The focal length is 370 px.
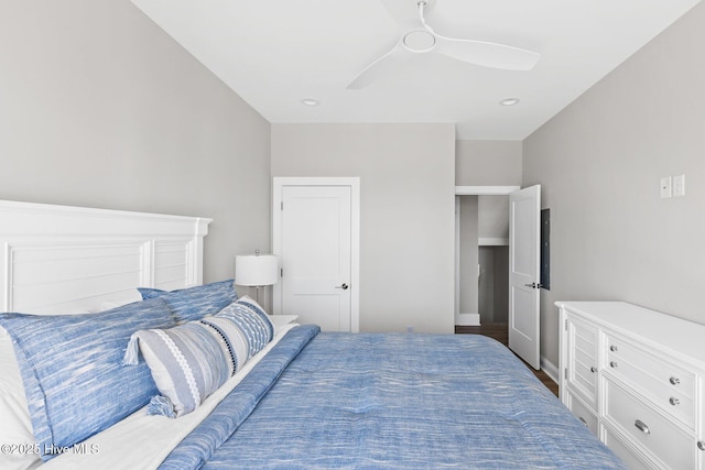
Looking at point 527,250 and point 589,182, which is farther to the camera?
point 527,250

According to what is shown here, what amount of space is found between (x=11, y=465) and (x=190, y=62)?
7.56 ft

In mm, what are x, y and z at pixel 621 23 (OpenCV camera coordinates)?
(1488, -1168, 2041)

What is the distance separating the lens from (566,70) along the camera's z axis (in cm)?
260

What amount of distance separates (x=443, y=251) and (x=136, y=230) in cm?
285

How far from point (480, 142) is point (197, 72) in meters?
3.21

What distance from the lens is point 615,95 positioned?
8.52ft

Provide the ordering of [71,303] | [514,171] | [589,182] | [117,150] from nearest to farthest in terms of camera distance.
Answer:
[71,303] < [117,150] < [589,182] < [514,171]

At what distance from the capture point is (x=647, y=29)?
2.10 metres

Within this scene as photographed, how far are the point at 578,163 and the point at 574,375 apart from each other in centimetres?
176

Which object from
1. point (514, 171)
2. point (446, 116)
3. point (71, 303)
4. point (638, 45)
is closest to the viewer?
point (71, 303)

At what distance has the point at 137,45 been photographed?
1.94 m

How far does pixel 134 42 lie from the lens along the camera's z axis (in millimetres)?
1924

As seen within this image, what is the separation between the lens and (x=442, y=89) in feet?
9.78

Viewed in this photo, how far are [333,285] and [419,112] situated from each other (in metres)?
1.95

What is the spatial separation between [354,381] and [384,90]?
2.33 m

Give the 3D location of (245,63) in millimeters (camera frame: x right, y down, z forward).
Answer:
(-746, -1194, 2568)

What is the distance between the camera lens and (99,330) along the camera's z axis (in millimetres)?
1137

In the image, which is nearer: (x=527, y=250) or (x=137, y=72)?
(x=137, y=72)

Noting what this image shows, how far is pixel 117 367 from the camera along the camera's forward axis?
44.4 inches

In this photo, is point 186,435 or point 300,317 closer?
point 186,435

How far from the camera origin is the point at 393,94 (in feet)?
10.2

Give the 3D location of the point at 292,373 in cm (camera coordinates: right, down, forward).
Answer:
(-27, 63, 168)
